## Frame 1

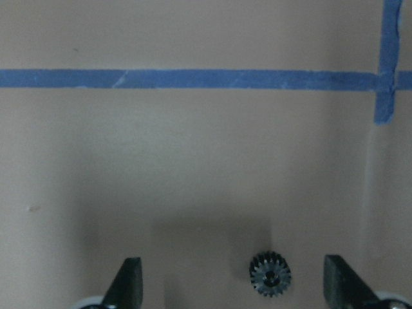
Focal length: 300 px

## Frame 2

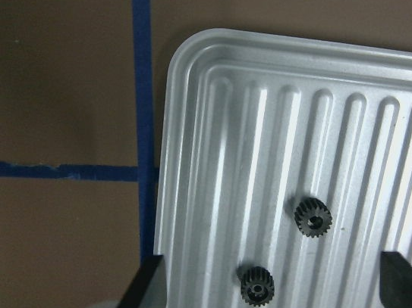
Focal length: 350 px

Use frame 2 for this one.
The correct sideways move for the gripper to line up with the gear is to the right.
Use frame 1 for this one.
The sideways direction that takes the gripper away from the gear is left.
